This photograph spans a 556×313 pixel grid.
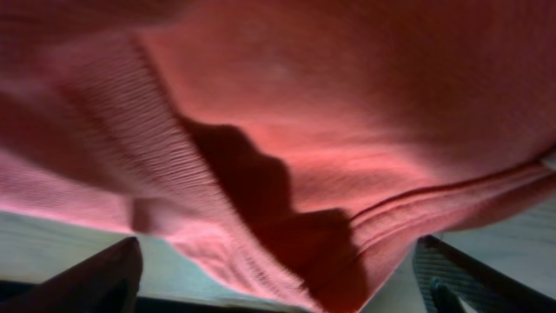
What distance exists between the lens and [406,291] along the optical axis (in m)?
0.24

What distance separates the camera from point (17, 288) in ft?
0.95

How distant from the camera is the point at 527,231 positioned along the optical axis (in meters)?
0.17

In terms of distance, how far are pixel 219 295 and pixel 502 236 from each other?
0.24 meters

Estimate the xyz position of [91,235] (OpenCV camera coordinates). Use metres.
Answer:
(-0.136, 0.059, 0.207)

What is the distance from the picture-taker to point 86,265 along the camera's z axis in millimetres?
72

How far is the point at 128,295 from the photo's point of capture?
88 mm

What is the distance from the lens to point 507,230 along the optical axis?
16.6 cm

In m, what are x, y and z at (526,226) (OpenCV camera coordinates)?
(0.146, 0.041, 0.162)

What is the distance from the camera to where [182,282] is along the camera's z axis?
0.850 ft

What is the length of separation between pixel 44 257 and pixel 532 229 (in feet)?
1.19

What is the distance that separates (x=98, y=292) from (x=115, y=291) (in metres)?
0.01

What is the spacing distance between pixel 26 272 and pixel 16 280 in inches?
1.24

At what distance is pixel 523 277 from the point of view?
0.21 m

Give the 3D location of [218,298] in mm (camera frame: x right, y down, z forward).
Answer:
(-57, 144, 281)

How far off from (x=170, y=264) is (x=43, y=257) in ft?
0.38

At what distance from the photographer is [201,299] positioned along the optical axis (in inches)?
11.33
